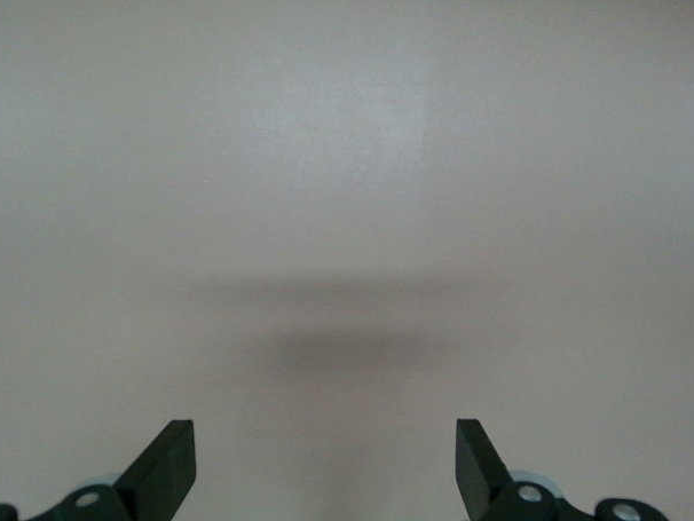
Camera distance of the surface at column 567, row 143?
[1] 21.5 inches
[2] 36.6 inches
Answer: 1
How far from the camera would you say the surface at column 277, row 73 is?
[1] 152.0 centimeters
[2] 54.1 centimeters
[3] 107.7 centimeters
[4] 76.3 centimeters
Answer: 2
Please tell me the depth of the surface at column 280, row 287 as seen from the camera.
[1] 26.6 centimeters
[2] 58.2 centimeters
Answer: 2
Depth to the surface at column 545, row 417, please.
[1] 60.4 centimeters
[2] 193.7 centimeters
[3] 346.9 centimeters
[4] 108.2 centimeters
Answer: 1
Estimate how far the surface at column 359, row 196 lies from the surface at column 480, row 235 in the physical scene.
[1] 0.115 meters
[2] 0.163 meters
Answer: 2
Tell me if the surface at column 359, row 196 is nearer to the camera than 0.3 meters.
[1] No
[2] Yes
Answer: 1
